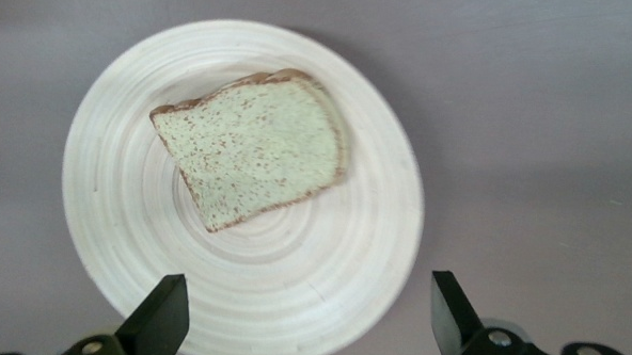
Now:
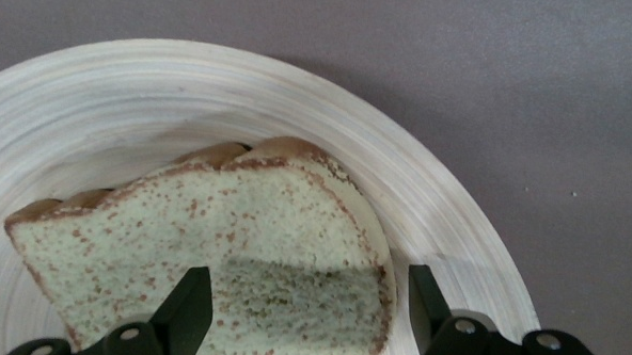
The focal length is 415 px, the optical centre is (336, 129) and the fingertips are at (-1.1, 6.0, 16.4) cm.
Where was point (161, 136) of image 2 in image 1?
[226, 70]
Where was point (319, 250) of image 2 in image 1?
[307, 123]
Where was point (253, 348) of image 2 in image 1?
[275, 177]
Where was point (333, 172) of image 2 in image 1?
[313, 85]
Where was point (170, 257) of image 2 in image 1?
[233, 130]
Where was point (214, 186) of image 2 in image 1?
[255, 92]
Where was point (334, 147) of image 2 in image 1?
[314, 72]
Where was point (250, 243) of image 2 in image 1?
[273, 121]
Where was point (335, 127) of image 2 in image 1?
[315, 63]
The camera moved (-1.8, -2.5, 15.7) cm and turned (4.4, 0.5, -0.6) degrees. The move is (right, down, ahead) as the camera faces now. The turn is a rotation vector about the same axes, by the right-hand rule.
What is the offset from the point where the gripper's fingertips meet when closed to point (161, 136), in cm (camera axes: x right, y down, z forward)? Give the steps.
In image 1: (226, 70)
Lens distortion: small
Corrected for the turn = (226, 70) rotated by (-4.4, -0.5, 0.6) degrees = (223, 101)
Shift in x = 223 − 161 = 62 px
Pixels from centre = 223 − 336 = -113 px
Depth = (focal length × move right − pixels from centre × move ahead) / shift = (415 × (-1.8) − (-113) × 15.7) / 62 = (-747 − (-1774.1)) / 62 = 1027.1 / 62 = 16.6 cm
Right of the camera = (x − centre x) × depth / focal length = (161 − 336) × 16.6 / 415 = -7.0 cm
Down from the camera = (y − centre y) × depth / focal length = (136 − 129) × 16.6 / 415 = 0.3 cm
From the fingertips = (right, down, depth) − fingertips = (-7.0, 0.3, 16.6) − (-1.1, 6.0, 16.4) = (-5.9, -5.7, 0.2) cm
Between the fingers? no
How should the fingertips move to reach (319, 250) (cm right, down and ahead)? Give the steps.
In image 1: (307, 123)
Lens distortion: small
Corrected for the turn = (307, 123) rotated by (-4.4, -0.5, 0.6) degrees = (303, 155)
Shift in y = 155 − 250 = -95 px
Pixels from centre = 155 − 129 = 26 px
Depth = (focal length × move down − pixels from centre × move ahead) / shift = (415 × (-2.5) − 26 × 15.7) / (-95) = (-1037.5 − 408.2) / (-95) = -1445.7 / (-95) = 15.2 cm
Right of the camera = (x − centre x) × depth / focal length = (319 − 336) × 15.2 / 415 = -0.6 cm
Down from the camera = (y − centre y) × depth / focal length = (250 − 129) × 15.2 / 415 = 4.4 cm
From the fingertips = (right, down, depth) − fingertips = (-0.6, 4.4, 15.2) − (-1.1, 6.0, 16.4) = (0.5, -1.6, -1.2) cm
Between the fingers? maybe
